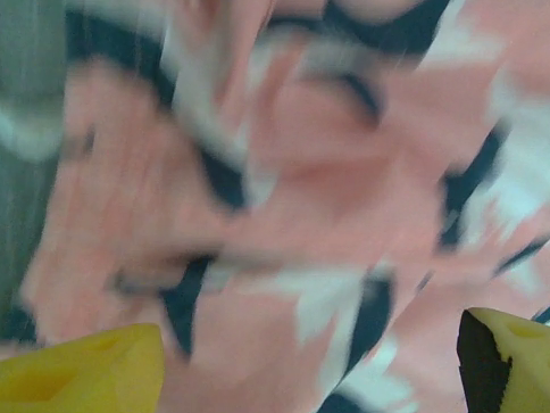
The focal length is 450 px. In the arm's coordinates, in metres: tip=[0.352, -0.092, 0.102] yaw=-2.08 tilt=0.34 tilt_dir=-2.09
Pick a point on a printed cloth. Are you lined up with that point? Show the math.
Printed cloth: at (366, 115)
Spot straight below the gripper: (233, 164)
Offset right in the picture: about 0.054 m
Offset up in the picture: about 0.012 m
Picture right, in the arm's axes = (cos(yaw), sin(yaw)) = (cos(-2.08), sin(-2.08)) = (-0.487, -0.873)
Picture up, in the arm's axes = (-sin(yaw), cos(yaw)) = (0.873, -0.487)
Move = offset right * picture right + offset up * picture up = 0.054 * (-0.487, -0.873) + 0.012 * (0.873, -0.487) = (-0.016, -0.053) m
Goal = tip + move = (0.352, -0.092) + (-0.016, -0.053) = (0.336, -0.145) m
Length of the move = sqrt((-0.016)^2 + (-0.053)^2) = 0.055 m
Lined up (within 0.02 m)? 0.055 >= 0.02, so no
